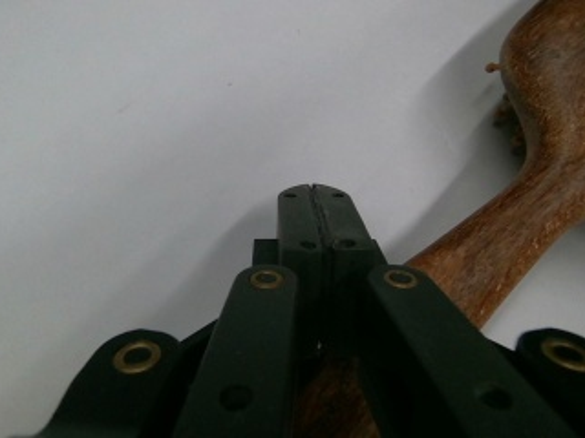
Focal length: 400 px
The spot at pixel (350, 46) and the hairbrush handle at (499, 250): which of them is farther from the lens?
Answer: the spot at pixel (350, 46)
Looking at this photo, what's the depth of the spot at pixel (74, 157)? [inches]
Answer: 4.4 inches
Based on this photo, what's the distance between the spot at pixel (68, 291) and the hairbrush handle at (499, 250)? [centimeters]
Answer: 10.5 centimeters
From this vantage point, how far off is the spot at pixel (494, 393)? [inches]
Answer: 1.9 inches
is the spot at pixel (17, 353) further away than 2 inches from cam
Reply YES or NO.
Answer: YES
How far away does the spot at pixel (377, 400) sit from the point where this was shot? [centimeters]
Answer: 7.0 centimeters
